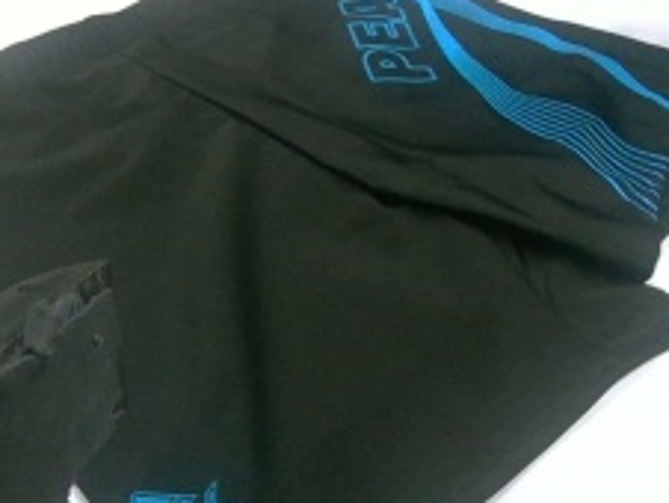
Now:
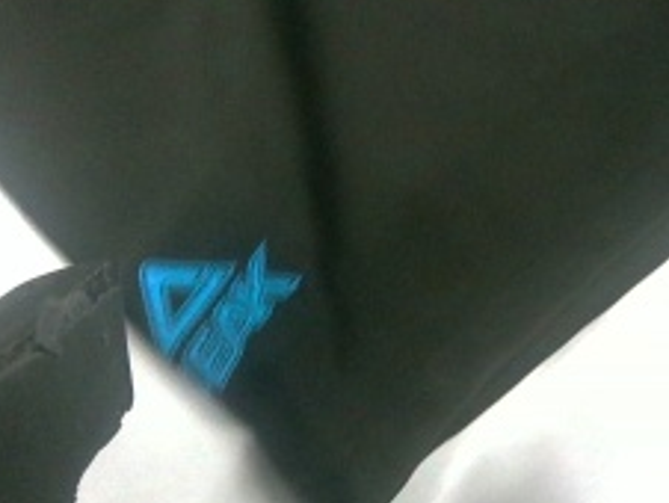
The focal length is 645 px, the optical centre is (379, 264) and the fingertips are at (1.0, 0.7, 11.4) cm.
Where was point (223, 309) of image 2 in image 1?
out of view
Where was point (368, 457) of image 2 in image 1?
out of view
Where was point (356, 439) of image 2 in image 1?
out of view
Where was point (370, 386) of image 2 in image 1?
out of view
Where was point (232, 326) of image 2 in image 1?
out of view
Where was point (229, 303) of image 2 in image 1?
out of view
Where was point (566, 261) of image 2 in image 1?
[433, 487]
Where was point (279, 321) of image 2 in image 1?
out of view
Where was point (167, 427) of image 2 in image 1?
out of view
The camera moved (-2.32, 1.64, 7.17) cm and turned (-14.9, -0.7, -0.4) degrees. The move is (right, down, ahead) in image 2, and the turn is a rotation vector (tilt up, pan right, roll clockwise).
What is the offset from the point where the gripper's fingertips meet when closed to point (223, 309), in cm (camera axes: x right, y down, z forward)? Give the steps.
Match in image 1: out of view, so can't triangulate
Depth ≈ 12.9 cm
Right of the camera = (x − centre x) × depth / focal length = (223 − 379) × 12.9 / 645 = -3.1 cm
Down from the camera = (y − centre y) × depth / focal length = (309 − 264) × 12.9 / 645 = 0.9 cm
From the fingertips = (right, down, depth) − fingertips = (-3.1, 0.9, 12.9) − (1.0, 0.7, 11.4) = (-4.1, 0.2, 1.5) cm
Between the fingers? maybe
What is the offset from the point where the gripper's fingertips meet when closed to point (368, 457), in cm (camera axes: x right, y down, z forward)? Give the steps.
Match in image 1: out of view, so can't triangulate
Depth ≈ 12.0 cm
Right of the camera = (x − centre x) × depth / focal length = (368 − 379) × 12.0 / 645 = -0.2 cm
Down from the camera = (y − centre y) × depth / focal length = (457 − 264) × 12.0 / 645 = 3.6 cm
From the fingertips = (right, down, depth) − fingertips = (-0.2, 3.6, 12.0) − (1.0, 0.7, 11.4) = (-1.2, 2.9, 0.6) cm
Between the fingers? no
